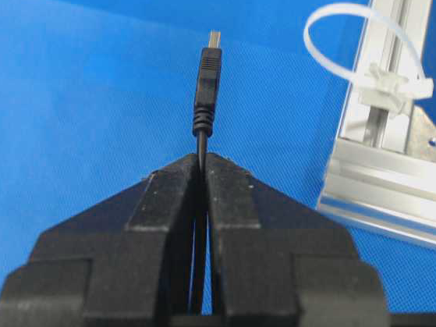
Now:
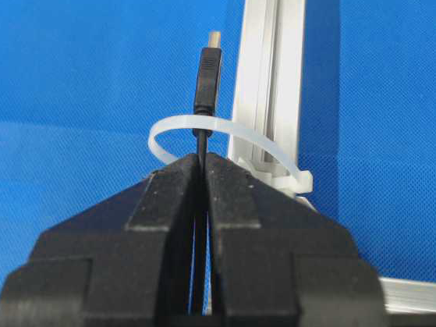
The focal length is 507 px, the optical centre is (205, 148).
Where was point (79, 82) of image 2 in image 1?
[226, 1]
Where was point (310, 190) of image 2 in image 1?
[430, 95]
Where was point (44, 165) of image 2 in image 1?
[191, 62]
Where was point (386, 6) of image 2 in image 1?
out of view
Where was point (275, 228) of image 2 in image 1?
on the gripper
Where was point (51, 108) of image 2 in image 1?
[201, 19]
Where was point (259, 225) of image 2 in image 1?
on the gripper
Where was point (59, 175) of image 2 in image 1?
hidden
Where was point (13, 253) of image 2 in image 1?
[161, 124]
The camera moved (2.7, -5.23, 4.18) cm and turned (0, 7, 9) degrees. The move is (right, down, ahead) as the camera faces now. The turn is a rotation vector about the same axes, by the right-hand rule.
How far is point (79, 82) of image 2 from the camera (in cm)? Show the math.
In image 1: (226, 1)
Lens distortion: small
Without the rotation = (226, 1) rotated by (0, -7, -9) degrees = (141, 4)
Disparity in y = 4 - 82 = -78 px
Pixels from centre = 4 - 148 = -144 px
Depth = (focal length * move down - pixels from centre * move ahead) / disparity = (507 * (-5.23) - (-144) * 4.18) / (-78) = (-2651.61 - (-601.92)) / (-78) = -2049.69 / (-78) = 26.3 cm
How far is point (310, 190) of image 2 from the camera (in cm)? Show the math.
In image 1: (430, 95)
Lens distortion: small
Without the rotation = (430, 95) rotated by (0, -7, -9) degrees = (349, 69)
Disparity in y = 69 - 190 = -121 px
Pixels from centre = 69 - 148 = -79 px
Depth = (focal length * move down - pixels from centre * move ahead) / disparity = (507 * (-5.23) - (-79) * 4.18) / (-121) = (-2651.61 - (-330.22)) / (-121) = -2321.39 / (-121) = 19.2 cm
